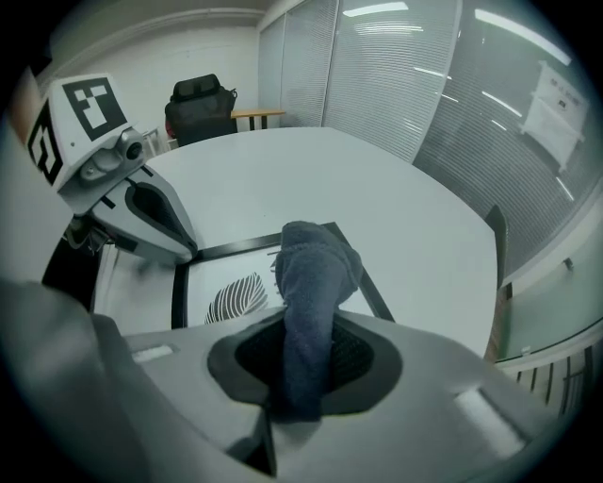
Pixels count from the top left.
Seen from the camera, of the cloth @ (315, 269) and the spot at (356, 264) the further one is the spot at (356, 264).
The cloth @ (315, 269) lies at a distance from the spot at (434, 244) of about 0.258 m.
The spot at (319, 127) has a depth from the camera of 0.735 m.
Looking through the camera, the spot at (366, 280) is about 0.152 m away.
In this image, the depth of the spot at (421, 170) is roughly 0.794 m.
